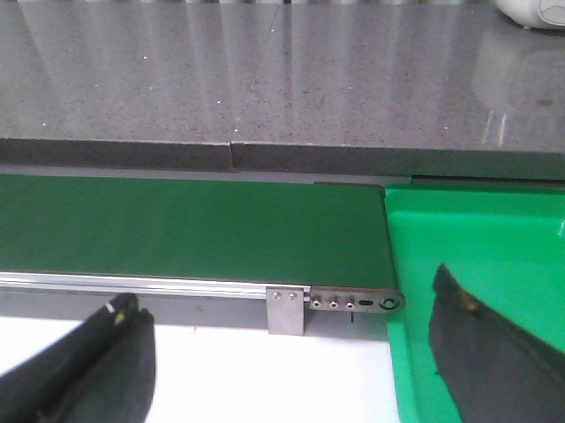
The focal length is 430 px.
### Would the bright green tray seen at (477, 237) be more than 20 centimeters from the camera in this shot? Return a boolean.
true

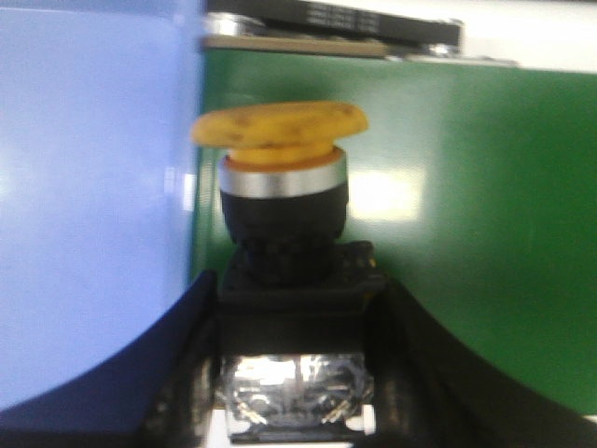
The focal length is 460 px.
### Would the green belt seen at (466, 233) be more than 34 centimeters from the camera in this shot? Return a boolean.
false

